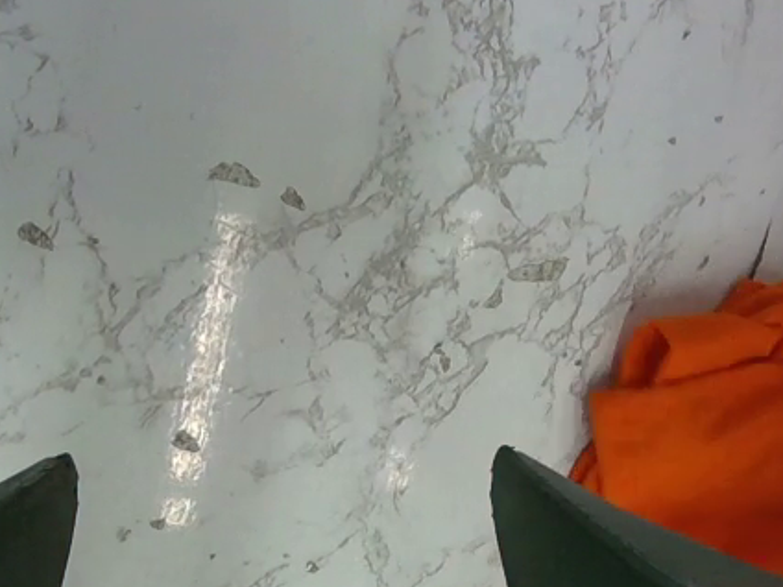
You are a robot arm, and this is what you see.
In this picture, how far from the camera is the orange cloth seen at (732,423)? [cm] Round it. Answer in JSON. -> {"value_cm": 30}
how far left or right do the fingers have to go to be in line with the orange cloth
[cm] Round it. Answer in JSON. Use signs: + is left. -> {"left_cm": -19}
